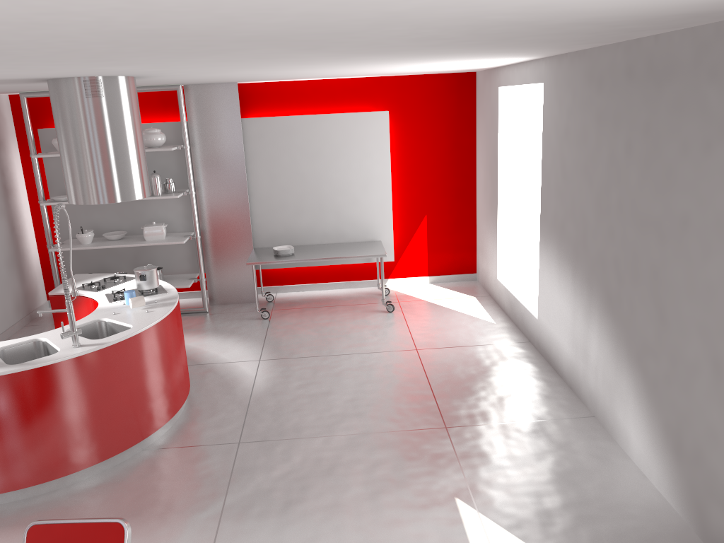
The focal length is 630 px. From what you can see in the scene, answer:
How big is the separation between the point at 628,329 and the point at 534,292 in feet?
8.55

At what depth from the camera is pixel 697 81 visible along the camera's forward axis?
310 cm

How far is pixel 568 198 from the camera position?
487 cm

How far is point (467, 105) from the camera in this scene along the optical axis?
25.0ft

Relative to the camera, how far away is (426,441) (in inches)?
173

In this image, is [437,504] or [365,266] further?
[365,266]

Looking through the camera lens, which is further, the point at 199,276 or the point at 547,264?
the point at 199,276

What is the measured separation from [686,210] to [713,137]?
42 cm

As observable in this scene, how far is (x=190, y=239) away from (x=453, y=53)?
4131 millimetres

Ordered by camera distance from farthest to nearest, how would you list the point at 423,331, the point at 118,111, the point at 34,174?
the point at 34,174 → the point at 423,331 → the point at 118,111

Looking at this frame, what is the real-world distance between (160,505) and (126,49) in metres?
2.64

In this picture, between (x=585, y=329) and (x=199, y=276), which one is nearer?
(x=585, y=329)

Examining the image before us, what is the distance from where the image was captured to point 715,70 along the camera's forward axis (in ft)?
9.69

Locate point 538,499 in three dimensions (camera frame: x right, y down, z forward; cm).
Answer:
(104, 135, 371)

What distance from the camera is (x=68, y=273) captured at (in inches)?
297

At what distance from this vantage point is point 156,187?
270 inches

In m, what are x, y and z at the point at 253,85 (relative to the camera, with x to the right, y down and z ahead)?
(-1.28, -2.19, 7.41)

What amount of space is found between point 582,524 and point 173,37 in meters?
3.20

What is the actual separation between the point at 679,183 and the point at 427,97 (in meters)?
4.64

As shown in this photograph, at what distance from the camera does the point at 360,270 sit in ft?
26.5

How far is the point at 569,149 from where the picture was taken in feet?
15.7

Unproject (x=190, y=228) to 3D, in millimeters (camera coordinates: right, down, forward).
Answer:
(-2050, -520, 7496)

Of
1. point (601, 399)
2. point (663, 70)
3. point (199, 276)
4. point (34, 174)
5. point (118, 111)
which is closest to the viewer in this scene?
point (663, 70)
